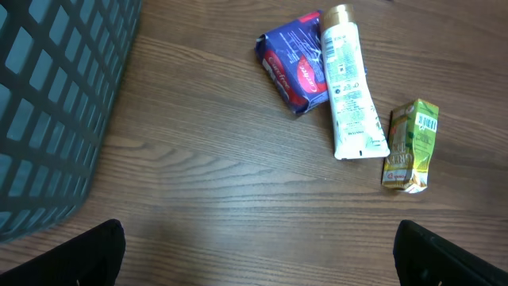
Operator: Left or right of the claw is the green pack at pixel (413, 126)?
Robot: Right
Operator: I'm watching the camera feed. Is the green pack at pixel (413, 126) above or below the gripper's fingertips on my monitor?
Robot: Above
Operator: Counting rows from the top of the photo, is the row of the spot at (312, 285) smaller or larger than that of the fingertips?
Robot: Larger
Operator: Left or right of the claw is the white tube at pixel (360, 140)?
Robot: Right
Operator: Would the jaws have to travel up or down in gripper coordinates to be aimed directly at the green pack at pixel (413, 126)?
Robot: Down
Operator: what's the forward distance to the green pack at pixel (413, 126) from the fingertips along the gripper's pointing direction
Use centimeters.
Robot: 27.6 cm
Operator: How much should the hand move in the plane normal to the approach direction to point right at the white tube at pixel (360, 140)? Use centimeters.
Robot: 14.9 cm right, 8.3 cm down
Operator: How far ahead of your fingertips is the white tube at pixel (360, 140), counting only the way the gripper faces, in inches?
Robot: 10.1 in
